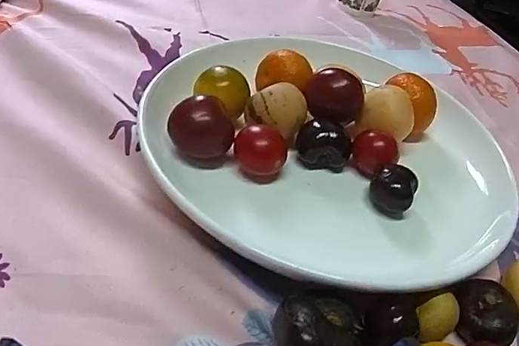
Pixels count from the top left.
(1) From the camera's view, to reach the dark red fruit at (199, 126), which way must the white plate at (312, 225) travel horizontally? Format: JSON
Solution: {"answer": "left"}
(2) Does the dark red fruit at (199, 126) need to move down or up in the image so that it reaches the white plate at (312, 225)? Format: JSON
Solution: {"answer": "down"}
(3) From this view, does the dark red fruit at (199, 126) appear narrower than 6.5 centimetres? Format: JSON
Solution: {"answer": true}
